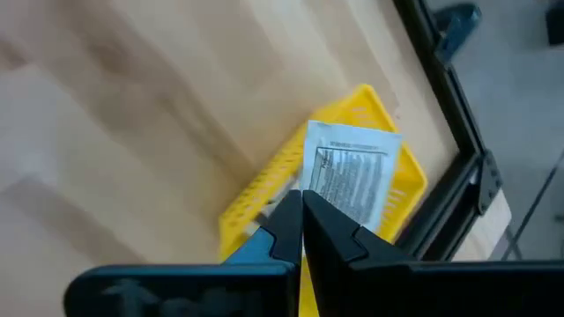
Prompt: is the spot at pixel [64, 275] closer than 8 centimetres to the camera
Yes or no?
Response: no

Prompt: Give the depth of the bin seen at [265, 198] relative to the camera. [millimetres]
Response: 175 millimetres or so.

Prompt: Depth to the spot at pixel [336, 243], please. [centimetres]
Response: 6.8 centimetres.

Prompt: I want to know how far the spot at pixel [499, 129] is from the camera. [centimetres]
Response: I'd estimate 202.5 centimetres.

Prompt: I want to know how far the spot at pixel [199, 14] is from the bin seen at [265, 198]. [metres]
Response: Around 0.135 metres, point to point.

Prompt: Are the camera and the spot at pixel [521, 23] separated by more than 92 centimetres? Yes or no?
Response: yes

